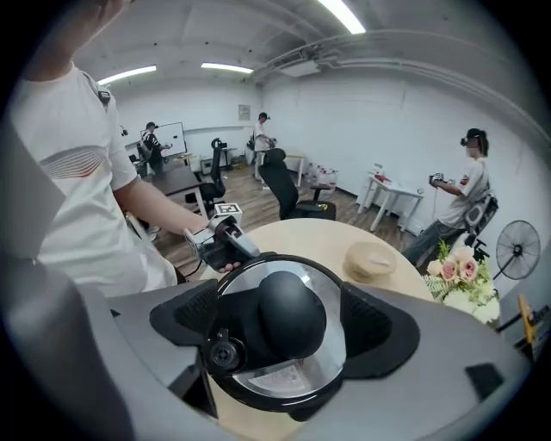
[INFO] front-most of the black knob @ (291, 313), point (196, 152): The black knob @ (291, 313)
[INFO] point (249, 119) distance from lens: 13 feet
